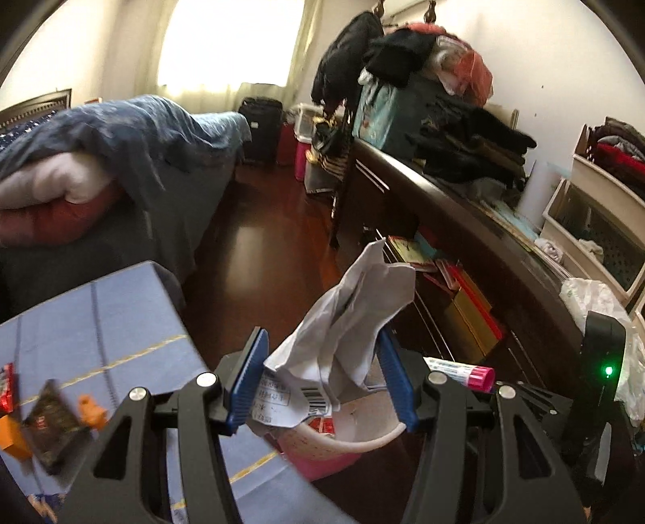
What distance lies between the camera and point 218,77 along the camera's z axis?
1917mm

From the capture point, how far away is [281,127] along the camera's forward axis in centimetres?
223.0

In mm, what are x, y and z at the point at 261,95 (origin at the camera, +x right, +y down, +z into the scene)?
(-679, -1874, 2158)

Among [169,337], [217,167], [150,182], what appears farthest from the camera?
[217,167]

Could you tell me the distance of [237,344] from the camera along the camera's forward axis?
80.4 centimetres

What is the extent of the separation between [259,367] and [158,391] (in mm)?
168

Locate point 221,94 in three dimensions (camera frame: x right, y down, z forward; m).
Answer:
(-1.114, -1.897, 2.049)

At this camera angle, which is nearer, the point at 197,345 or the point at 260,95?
the point at 197,345

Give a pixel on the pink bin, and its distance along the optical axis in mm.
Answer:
(343, 448), 242 mm

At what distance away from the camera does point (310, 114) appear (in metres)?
1.85

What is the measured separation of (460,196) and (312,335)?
0.60 m

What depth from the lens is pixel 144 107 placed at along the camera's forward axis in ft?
0.99

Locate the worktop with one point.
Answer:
(101, 323)

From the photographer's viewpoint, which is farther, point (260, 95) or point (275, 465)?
point (260, 95)

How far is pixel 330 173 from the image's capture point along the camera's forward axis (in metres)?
1.79

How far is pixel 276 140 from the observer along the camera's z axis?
2274 mm

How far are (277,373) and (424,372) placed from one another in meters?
0.06

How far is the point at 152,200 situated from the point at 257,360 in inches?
15.81

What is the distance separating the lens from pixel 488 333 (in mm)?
490
